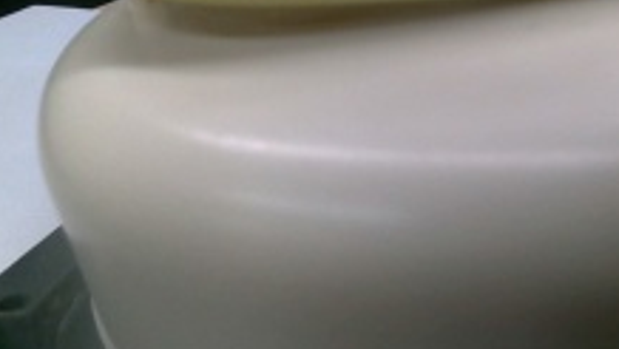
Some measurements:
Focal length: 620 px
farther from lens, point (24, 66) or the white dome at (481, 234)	Point (24, 66).
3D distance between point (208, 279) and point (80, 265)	2.3 cm.
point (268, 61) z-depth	5.8 cm.
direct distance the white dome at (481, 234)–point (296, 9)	3.1 cm.
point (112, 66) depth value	6.2 cm.
